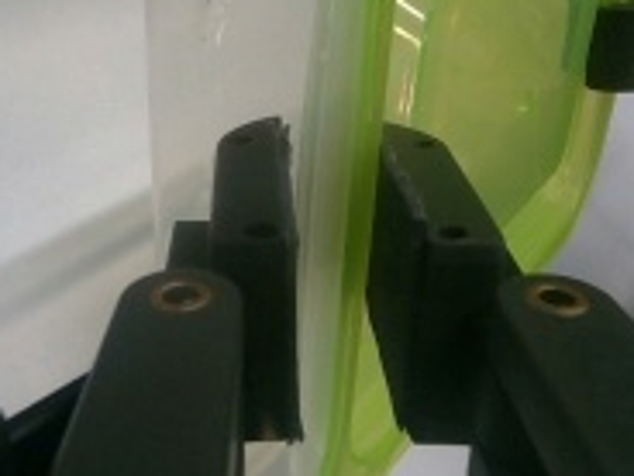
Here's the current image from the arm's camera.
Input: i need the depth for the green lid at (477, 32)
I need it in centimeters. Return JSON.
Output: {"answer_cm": 19.0}
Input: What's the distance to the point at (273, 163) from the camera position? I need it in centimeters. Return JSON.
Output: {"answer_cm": 10.2}
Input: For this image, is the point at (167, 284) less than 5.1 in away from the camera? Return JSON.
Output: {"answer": true}
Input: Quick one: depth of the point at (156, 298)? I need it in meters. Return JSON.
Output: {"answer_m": 0.075}
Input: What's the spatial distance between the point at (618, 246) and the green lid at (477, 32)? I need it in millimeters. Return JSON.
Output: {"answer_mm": 231}
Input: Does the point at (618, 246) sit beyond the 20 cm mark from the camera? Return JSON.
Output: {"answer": true}
